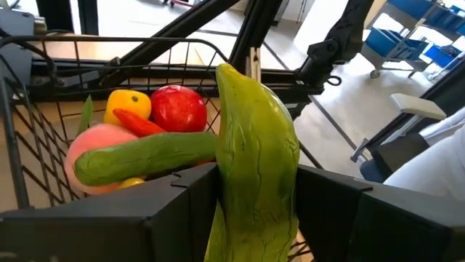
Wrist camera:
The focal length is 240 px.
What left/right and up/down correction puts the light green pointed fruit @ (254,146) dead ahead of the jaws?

0.2 centimetres left and 1.9 centimetres up.

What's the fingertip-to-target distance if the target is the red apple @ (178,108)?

19.7 centimetres.

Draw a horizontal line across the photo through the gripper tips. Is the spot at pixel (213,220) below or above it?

Below.

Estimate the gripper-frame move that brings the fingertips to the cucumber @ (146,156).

8.8 centimetres left, 3.4 centimetres down and 9.1 centimetres forward.

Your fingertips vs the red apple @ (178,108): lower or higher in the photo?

Lower.

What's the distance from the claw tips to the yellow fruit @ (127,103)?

20.2 centimetres.

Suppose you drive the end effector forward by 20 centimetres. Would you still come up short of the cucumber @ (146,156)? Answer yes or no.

No.

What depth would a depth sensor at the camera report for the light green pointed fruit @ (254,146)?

9.2 centimetres.

